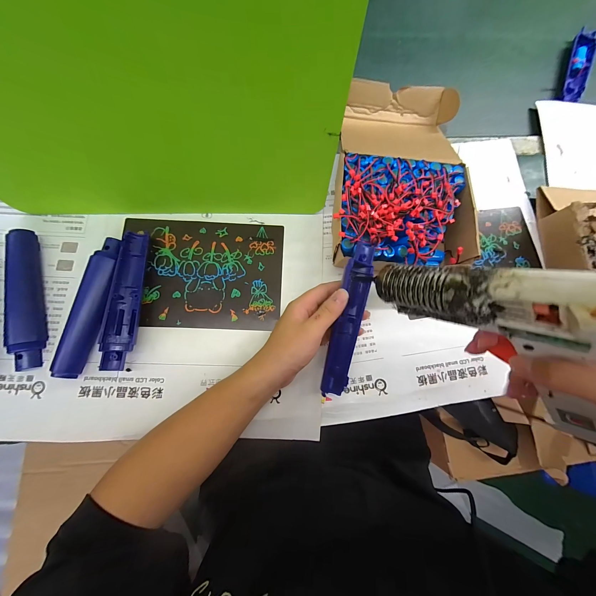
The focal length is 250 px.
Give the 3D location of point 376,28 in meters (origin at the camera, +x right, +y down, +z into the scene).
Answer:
(0.137, -0.473, 0.439)

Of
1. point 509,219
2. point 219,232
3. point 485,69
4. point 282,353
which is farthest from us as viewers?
point 485,69

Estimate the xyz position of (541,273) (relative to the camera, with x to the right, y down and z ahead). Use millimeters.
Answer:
(147, -15, 151)

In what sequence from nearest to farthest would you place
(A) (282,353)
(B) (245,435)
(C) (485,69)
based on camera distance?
(A) (282,353)
(B) (245,435)
(C) (485,69)

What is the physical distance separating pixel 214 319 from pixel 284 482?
10.38 inches

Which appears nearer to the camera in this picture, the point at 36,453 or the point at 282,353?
the point at 282,353

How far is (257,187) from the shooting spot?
0.641 m

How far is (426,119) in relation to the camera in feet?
1.309

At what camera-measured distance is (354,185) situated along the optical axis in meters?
0.296

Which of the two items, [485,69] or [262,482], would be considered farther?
[485,69]

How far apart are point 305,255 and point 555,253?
1.119ft

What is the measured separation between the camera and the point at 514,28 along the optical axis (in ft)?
1.513

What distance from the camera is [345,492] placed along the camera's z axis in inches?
14.74

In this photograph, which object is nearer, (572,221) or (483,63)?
(572,221)

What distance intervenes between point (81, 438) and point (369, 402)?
322 mm

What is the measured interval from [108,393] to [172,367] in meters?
0.073

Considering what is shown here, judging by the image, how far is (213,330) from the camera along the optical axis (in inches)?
12.22

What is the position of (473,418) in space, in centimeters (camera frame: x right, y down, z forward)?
(47.1, 32.4, 67.1)

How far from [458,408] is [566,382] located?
2.125 feet

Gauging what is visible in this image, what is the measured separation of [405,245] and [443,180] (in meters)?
0.099

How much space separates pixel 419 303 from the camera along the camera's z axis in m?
0.214

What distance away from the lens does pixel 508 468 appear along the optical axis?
666 millimetres

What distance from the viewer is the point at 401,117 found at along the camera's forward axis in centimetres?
40.3
